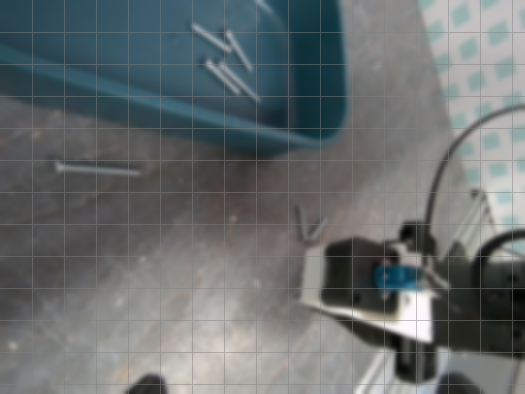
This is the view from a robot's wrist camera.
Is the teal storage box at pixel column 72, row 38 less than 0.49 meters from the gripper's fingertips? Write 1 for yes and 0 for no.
1
